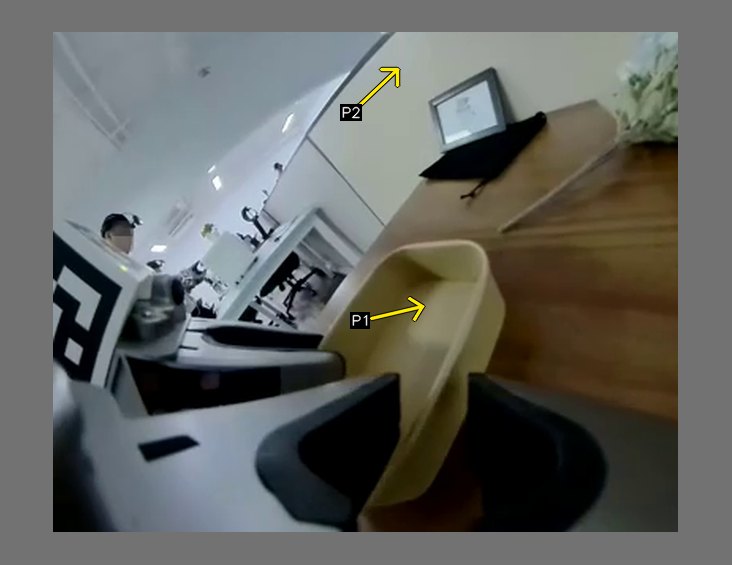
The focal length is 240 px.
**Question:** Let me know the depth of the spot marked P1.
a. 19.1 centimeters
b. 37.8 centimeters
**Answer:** a. 19.1 centimeters

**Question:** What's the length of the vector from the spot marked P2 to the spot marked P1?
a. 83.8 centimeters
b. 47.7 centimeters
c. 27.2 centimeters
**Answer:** b. 47.7 centimeters

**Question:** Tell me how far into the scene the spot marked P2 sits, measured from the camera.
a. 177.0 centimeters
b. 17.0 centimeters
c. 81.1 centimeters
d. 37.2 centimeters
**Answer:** d. 37.2 centimeters

